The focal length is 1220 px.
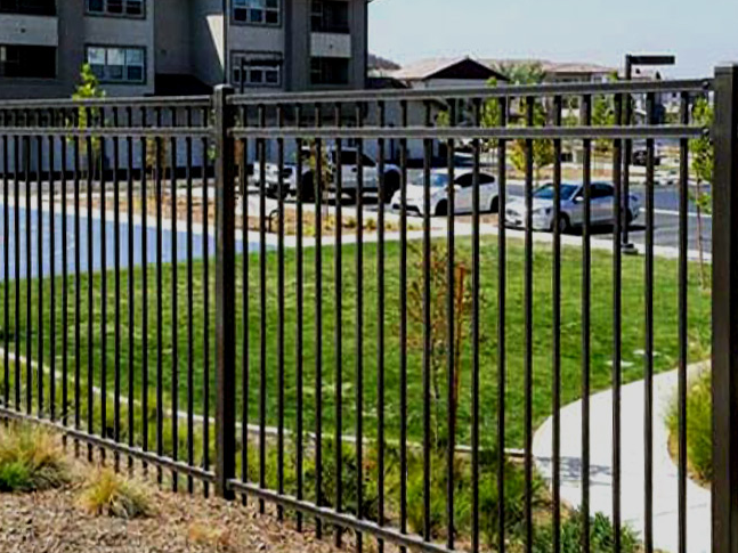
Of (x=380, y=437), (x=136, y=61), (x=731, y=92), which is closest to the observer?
(x=731, y=92)

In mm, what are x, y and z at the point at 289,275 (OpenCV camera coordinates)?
(-1134, -17, 17284)

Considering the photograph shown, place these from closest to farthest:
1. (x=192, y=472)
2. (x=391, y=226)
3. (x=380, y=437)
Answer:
(x=380, y=437), (x=192, y=472), (x=391, y=226)

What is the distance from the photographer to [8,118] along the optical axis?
690cm

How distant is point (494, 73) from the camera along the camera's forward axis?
7174 cm

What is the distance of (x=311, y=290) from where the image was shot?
15.8 m

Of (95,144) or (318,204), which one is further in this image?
(95,144)

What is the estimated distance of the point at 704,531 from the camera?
21.9ft

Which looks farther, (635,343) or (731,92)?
(635,343)

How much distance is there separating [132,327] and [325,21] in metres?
47.4

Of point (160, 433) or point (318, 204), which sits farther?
point (160, 433)

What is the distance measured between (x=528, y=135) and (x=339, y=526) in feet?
6.44

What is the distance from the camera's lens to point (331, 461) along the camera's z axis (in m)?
6.33

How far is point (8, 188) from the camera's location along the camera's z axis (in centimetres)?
725

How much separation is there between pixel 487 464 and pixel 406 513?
6.08 ft

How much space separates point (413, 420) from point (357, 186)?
4.52 meters

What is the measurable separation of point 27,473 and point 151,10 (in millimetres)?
42315

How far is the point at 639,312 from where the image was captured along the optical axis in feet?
48.3

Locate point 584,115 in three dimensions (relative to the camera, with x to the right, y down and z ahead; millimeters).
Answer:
(703, -525, 3960)

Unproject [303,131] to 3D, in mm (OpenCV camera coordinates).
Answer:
(-267, -594, 4978)

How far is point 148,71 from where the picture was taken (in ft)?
152

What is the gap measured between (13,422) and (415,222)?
17662mm

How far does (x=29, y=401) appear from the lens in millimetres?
6824
